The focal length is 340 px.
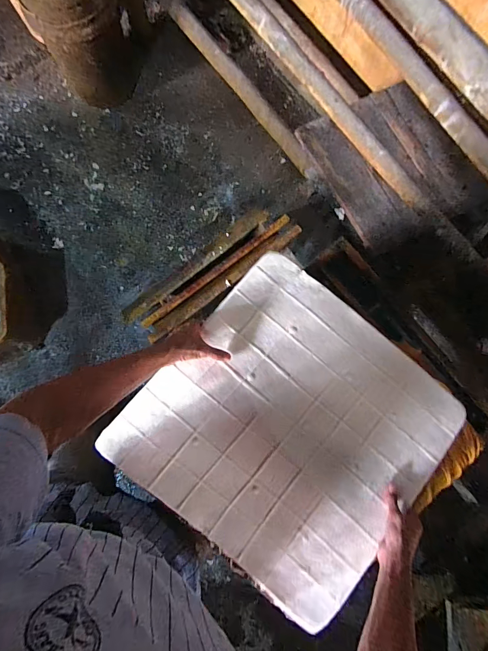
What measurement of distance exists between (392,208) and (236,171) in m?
0.72

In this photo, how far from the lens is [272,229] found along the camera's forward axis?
3.124ft

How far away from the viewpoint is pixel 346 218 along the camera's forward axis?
1.13 m

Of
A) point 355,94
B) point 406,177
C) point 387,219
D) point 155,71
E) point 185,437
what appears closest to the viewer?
point 185,437

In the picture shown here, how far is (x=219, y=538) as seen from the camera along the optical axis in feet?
1.95

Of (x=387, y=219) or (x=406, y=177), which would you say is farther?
(x=387, y=219)

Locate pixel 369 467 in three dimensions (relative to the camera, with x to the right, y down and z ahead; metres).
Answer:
(0.239, 0.271, 0.638)

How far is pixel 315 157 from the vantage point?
1.12 metres

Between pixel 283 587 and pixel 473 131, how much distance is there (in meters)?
1.27

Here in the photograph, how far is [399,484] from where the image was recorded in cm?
63.2

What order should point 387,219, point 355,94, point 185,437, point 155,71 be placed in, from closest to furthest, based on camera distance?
point 185,437, point 387,219, point 355,94, point 155,71

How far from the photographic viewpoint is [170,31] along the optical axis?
1.46 m

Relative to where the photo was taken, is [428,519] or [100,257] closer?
[428,519]

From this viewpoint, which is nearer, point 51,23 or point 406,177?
point 406,177

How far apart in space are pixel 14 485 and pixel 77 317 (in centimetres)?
119.4

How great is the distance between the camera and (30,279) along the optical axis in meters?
1.51

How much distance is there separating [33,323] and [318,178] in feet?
4.54

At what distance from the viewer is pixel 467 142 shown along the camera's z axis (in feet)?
3.35

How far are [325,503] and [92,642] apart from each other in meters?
0.50

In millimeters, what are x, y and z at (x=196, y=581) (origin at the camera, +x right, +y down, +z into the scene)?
(-85, 450, 590)

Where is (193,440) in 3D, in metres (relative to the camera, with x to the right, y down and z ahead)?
(-0.093, 0.210, 0.613)

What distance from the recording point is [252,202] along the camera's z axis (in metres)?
1.48

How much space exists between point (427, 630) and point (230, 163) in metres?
1.68
